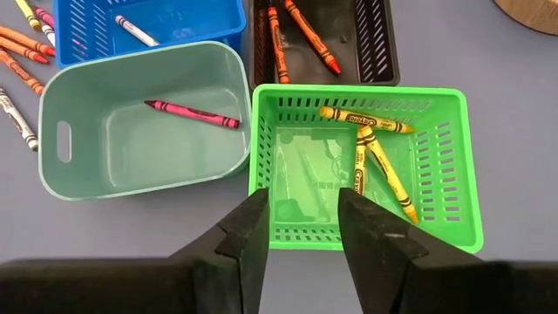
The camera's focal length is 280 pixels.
Query: If this photo were placed immediately to the left of another photo, would the black tray at column 383, row 52 be closer to the join than to this photo's outer edge?
Result: Yes.
Query: Suppose the black tray at column 383, row 52 moved straight down the image without any sideways drift. Would it end up in the left half of the frame?
Result: No.
Query: Rotating the image by a half turn, which half holds the teal tray at column 87, row 149, right or left?
Result: Right.
